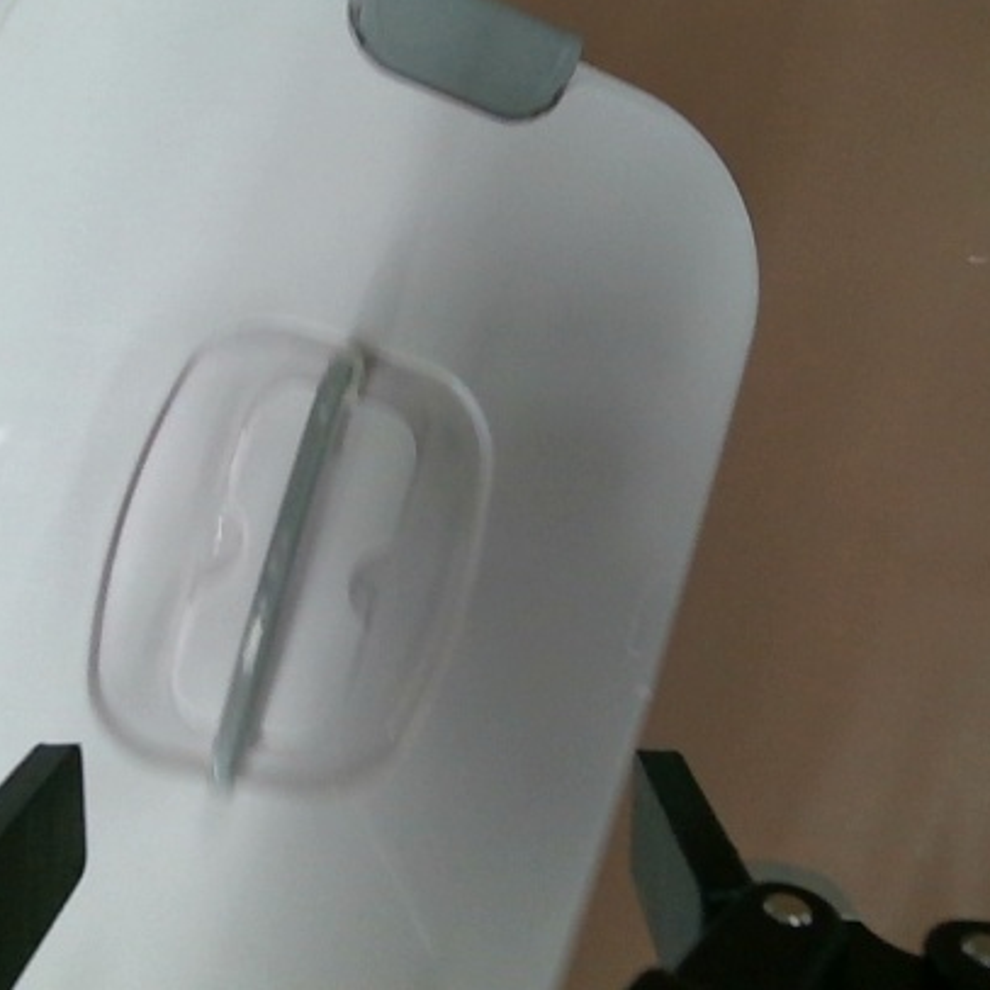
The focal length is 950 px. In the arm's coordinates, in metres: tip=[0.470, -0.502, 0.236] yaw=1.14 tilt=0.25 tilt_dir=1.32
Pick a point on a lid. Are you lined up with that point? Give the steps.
Lid: pixel (276, 448)
Where the gripper would land: (295, 624)
Error right in the image: about -0.004 m
Error up in the image: about 0.050 m
Image right, in the arm's axes = (cos(yaw), sin(yaw)) = (cos(1.14), sin(1.14)) = (0.418, 0.909)
Image up, in the arm's axes = (-sin(yaw), cos(yaw)) = (-0.909, 0.418)
Move = error right * image right + error up * image up = -0.004 * (0.418, 0.909) + 0.050 * (-0.909, 0.418) = (-0.047, 0.017) m
Goal = tip + move = (0.470, -0.502) + (-0.047, 0.017) = (0.423, -0.485) m
Length of the move = sqrt((-0.047)^2 + 0.017^2) = 0.050 m
Lined up (within 0.02 m)? 0.050 >= 0.02, so no
